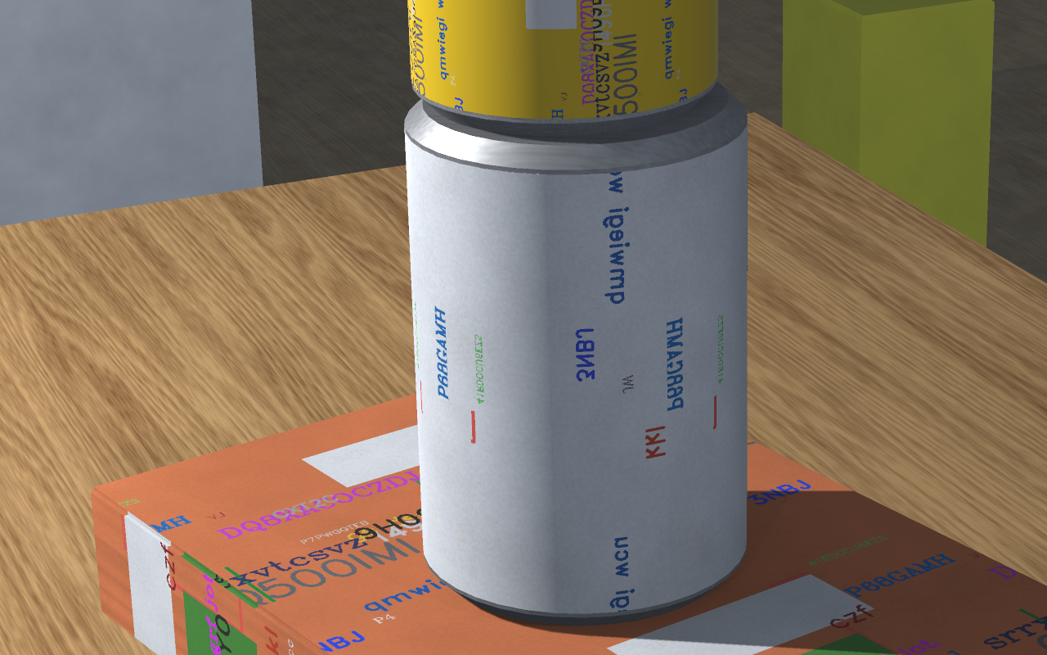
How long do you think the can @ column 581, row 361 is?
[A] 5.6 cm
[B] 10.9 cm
B

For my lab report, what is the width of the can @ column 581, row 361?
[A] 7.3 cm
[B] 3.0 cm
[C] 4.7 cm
A

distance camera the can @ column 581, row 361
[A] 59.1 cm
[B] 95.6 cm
A

